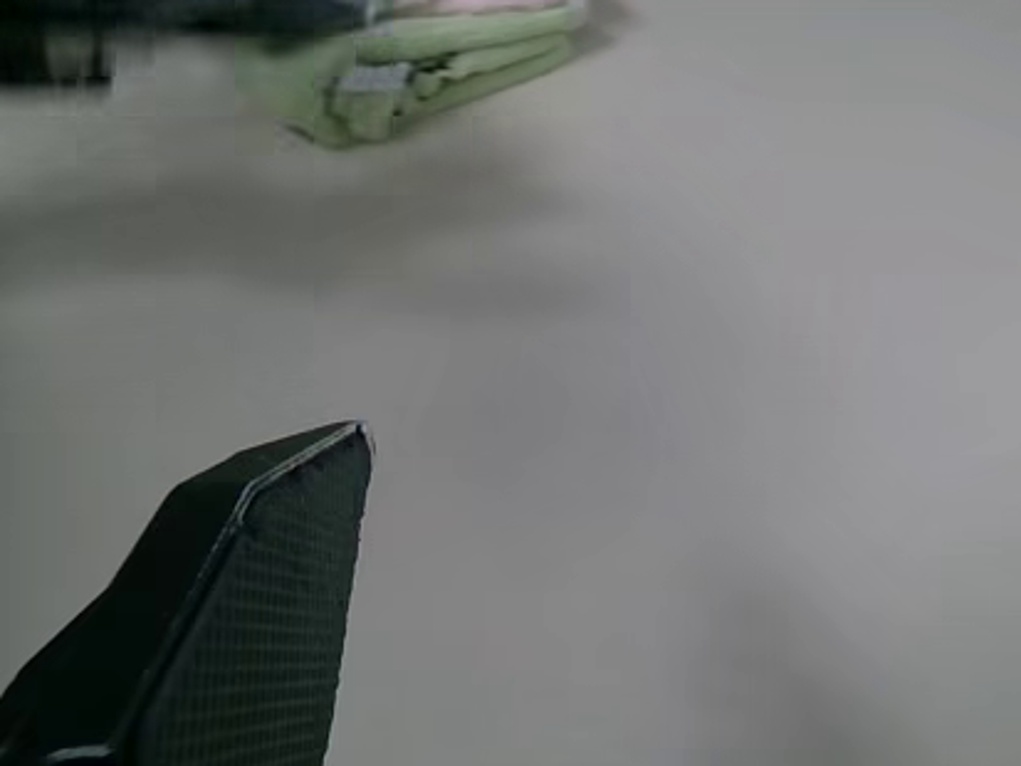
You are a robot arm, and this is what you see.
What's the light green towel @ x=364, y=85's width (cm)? 4.3 centimetres
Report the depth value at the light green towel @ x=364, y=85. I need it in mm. 421 millimetres
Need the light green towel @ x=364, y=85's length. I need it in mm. 151 millimetres
